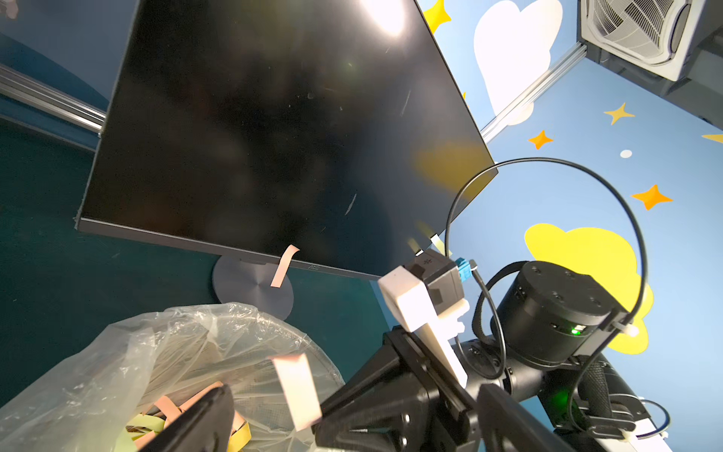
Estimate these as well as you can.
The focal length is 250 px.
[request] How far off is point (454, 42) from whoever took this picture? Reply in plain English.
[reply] Maybe 0.599 m.
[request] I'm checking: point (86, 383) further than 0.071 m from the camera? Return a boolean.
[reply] True
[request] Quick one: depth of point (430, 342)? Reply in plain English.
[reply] Somewhere near 0.167 m.
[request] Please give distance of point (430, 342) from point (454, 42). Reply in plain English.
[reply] I get 0.694 m.
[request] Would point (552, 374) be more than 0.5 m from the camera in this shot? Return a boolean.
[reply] False
